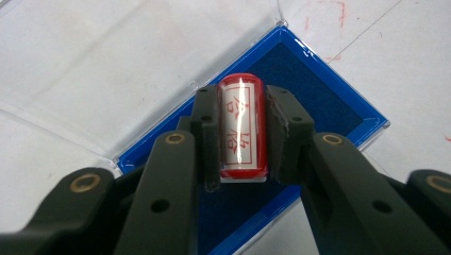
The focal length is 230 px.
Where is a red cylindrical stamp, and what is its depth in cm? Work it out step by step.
Location: (239, 87)
Edges: (241, 73), (244, 180)
Size in the image = √((244 − 241)² + (180 − 73)²) = 107 px
Real size ≈ 4.9 cm
Depth = focal length × real size ÷ size in the image = 230 × 4.9 ÷ 107 = 10.5 cm
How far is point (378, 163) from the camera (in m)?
0.133
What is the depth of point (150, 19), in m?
0.176
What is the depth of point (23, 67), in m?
0.183
